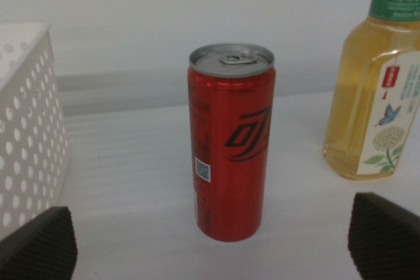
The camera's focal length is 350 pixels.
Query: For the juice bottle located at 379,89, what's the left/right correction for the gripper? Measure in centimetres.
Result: 14.2 right
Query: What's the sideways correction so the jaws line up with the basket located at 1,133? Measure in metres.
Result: 0.117 left
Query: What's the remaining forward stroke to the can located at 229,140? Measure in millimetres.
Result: 109
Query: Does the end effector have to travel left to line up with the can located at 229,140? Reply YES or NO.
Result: NO
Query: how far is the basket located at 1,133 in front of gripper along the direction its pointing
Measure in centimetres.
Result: 9.4
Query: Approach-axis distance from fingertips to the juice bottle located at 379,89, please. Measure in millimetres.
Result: 176
